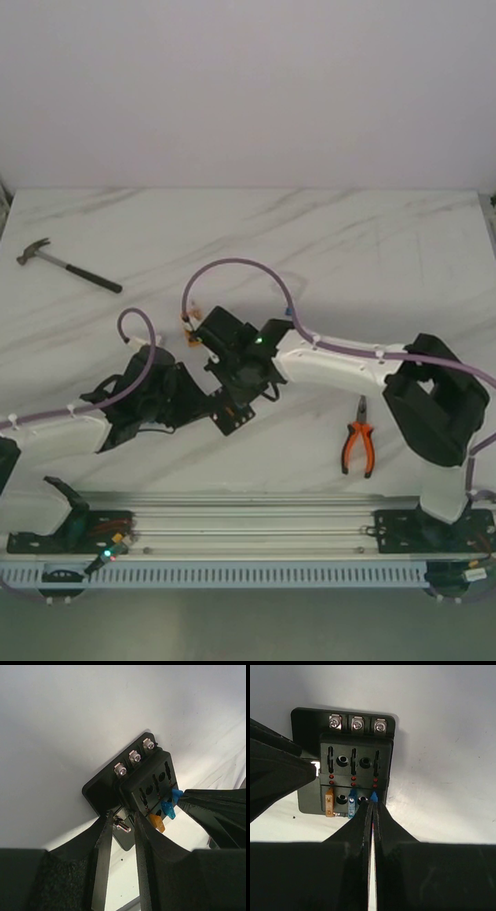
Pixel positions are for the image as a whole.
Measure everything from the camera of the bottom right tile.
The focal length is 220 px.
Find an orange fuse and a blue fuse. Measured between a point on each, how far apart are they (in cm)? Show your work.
Orange fuse: pixel (329, 803), depth ≈ 14.9 cm
Blue fuse: pixel (352, 802), depth ≈ 15.2 cm
Gap across the image ≈ 1.5 cm
Depth gap = 15.2 - 14.9 = 0.3 cm
Distance = √(gap across the image² + depth gap²) = √(1.5² + 0.3²) = 1.5 cm
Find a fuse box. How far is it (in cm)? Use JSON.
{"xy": [354, 768], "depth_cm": 14.5}
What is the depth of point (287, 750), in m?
0.145
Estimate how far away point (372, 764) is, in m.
0.142
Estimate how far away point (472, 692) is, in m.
0.135
